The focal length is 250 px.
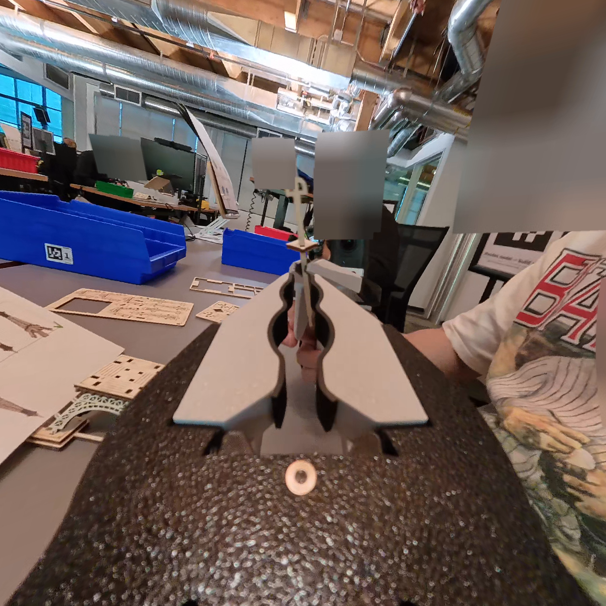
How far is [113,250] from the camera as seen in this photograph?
44.3cm

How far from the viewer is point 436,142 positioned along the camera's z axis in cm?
390.6

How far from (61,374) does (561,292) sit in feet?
1.58

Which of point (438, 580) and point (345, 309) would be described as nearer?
point (438, 580)

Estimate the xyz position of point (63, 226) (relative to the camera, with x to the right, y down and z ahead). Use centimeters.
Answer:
(-39.6, -12.7, 42.0)

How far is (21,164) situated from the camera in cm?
157.2

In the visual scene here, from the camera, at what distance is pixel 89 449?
17.8 centimetres

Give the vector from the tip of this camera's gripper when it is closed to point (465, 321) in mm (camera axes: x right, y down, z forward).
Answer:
(246, 42, 232)

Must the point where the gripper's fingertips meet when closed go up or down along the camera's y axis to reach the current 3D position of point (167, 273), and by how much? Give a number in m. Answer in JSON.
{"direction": "up", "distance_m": 0.053}

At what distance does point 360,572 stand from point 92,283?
54.1cm

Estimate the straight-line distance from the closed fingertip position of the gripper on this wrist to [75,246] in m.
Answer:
0.49

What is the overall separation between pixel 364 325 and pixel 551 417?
244mm

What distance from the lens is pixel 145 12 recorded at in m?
2.85

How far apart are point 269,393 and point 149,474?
31 millimetres

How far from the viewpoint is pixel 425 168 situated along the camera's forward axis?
469.5 centimetres

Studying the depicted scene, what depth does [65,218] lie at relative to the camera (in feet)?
1.36

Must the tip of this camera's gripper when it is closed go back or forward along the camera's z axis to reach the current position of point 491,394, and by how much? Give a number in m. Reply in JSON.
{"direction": "forward", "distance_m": 0.134}

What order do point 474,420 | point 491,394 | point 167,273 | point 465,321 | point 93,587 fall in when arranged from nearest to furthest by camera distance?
point 93,587, point 474,420, point 491,394, point 465,321, point 167,273

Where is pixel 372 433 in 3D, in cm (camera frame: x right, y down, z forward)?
(1.7, 3.2, 6.3)

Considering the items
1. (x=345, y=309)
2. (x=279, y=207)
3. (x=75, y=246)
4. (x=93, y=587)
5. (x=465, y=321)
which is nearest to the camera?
(x=93, y=587)

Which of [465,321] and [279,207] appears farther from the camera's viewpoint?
[279,207]

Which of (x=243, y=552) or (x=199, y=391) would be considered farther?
(x=199, y=391)

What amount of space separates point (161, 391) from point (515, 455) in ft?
0.95

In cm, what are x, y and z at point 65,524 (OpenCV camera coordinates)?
(-4.6, 4.3, 4.9)

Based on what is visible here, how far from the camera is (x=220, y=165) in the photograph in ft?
4.08

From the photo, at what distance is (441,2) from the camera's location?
8.433 feet

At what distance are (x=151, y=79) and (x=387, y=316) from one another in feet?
21.51
